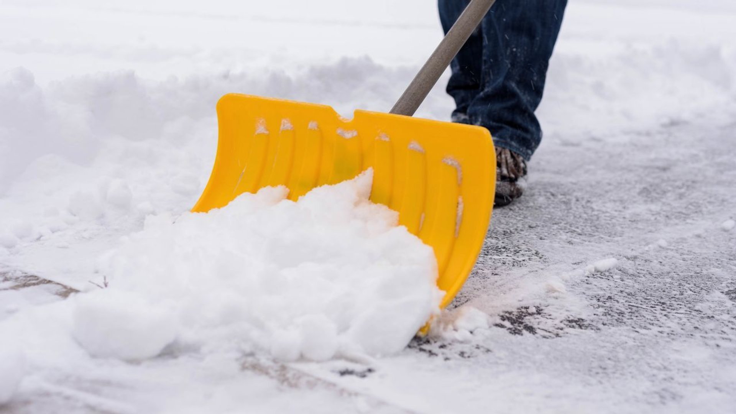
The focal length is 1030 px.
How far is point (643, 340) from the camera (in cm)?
152.7
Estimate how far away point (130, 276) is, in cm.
149.0
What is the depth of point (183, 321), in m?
1.414
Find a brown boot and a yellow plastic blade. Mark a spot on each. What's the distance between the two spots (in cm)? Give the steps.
Brown boot: pixel (508, 177), depth ≈ 223.4 cm
Yellow plastic blade: pixel (349, 147), depth ≈ 173.3 cm
Offset across the image ≈ 33.8 cm
Depth offset = 223.4 − 173.3 = 50.1 cm
Distance = √(offset across the image² + depth offset²) = √(33.8² + 50.1²) = 60.4 cm
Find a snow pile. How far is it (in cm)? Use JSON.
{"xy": [266, 280], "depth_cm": 144.4}
